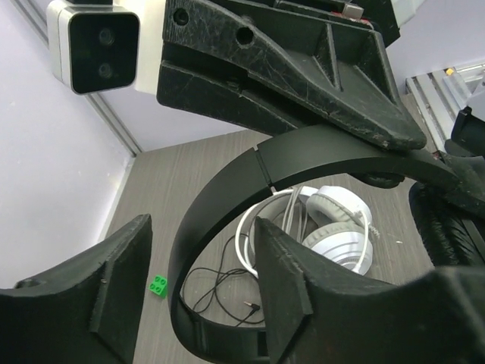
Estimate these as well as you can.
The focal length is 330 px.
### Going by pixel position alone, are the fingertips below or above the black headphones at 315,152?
below

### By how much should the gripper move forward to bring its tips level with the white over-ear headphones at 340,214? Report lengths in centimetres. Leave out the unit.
18.7

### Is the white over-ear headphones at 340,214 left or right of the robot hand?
right

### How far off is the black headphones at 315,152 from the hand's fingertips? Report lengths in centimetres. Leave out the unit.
6.1

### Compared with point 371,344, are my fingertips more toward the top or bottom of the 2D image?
top

